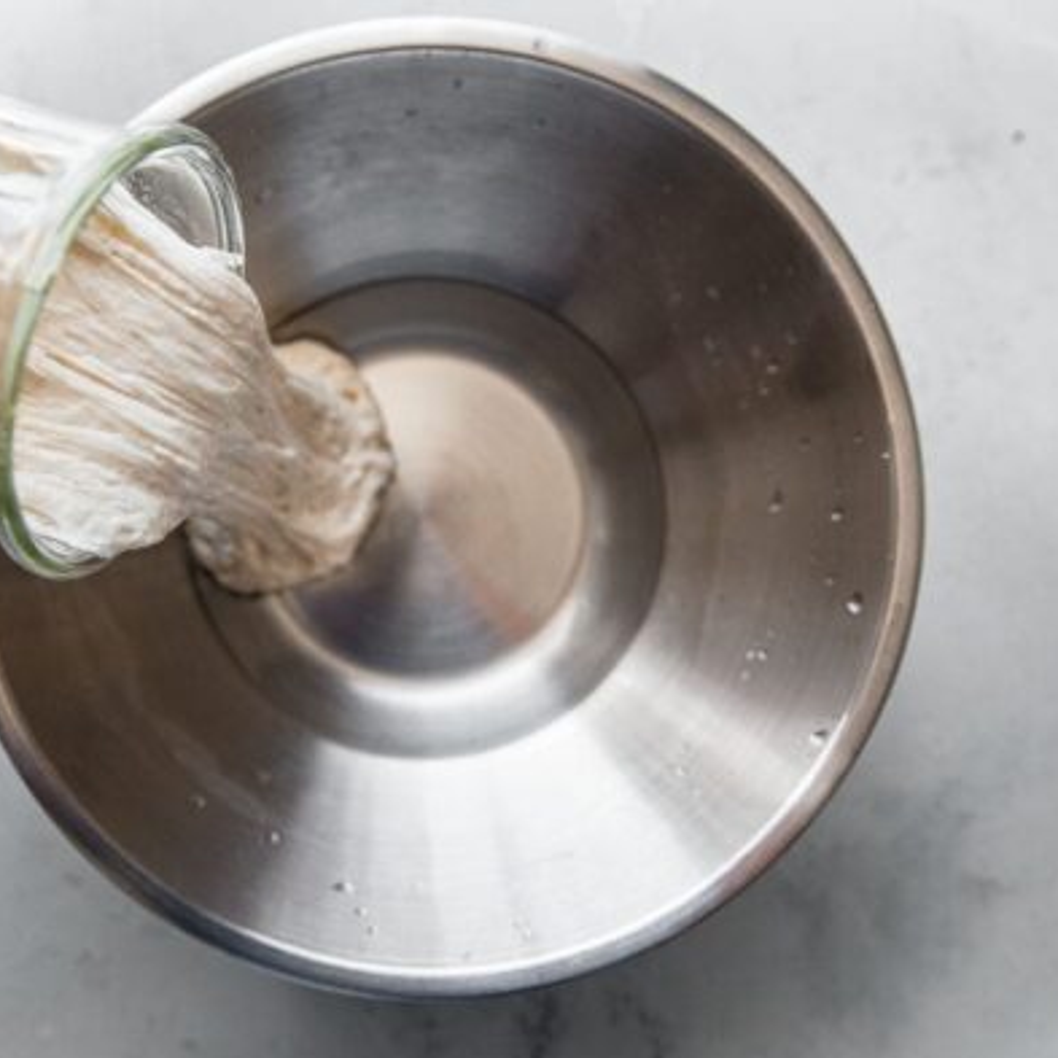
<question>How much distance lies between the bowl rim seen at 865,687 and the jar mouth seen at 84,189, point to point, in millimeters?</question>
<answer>253</answer>
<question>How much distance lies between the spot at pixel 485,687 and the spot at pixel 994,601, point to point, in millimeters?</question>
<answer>162</answer>
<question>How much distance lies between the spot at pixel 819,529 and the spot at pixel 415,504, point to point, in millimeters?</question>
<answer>151</answer>
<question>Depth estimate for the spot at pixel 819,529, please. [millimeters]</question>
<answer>648</answer>
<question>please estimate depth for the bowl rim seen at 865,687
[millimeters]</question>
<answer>603</answer>
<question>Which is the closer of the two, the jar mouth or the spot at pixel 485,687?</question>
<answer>jar mouth</answer>
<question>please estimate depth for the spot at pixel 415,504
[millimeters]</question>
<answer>746</answer>
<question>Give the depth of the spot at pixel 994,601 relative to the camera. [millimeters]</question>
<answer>709</answer>
